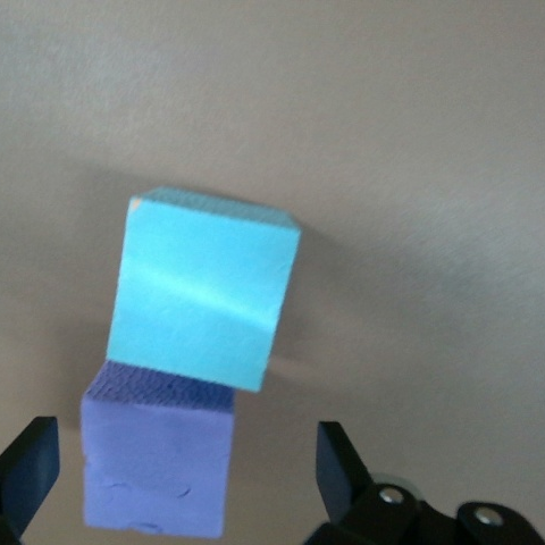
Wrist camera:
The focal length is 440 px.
> Where in the image do you see a light blue block, and how far from the camera (in inches)?
[202, 290], 6.1 in
> What advance is still needed to bring the fingertips level with the purple block?
Roughly 0.4 in
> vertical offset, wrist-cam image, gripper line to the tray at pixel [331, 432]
Tray not found
